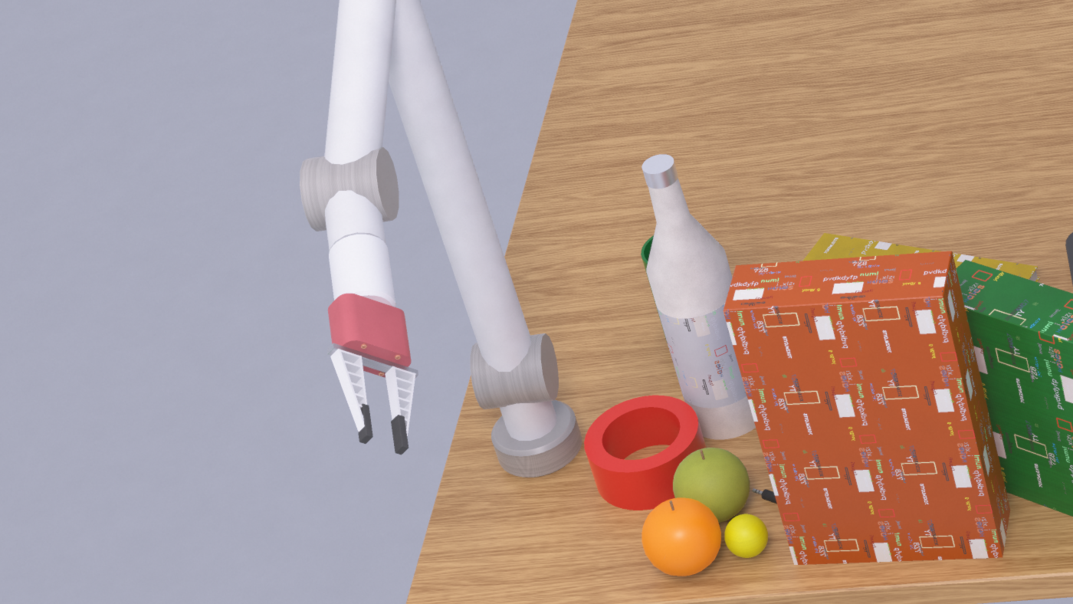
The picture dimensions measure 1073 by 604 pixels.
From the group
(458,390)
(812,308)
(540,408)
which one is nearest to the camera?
(812,308)

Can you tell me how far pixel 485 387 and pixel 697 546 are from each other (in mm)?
285

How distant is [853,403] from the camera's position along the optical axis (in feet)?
9.235

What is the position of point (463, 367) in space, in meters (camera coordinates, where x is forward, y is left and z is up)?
(4.874, 0.109, -0.098)

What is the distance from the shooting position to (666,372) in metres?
3.225

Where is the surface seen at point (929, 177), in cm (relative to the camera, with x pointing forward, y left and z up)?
(337.2, -40.6, 12.9)

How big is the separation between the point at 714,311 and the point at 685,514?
0.206 meters

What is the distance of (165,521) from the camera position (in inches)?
187.48

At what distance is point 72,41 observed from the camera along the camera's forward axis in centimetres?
596.5

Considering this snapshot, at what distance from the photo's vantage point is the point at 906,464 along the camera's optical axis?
2.846 meters

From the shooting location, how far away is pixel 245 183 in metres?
5.433

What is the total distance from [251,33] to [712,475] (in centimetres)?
298.2

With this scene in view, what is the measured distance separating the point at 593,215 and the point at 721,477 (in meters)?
0.557

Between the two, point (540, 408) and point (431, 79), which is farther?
point (540, 408)

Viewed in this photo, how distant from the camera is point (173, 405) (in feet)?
16.354

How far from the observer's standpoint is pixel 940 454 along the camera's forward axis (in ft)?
9.285

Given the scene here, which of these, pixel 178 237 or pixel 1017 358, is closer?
pixel 1017 358
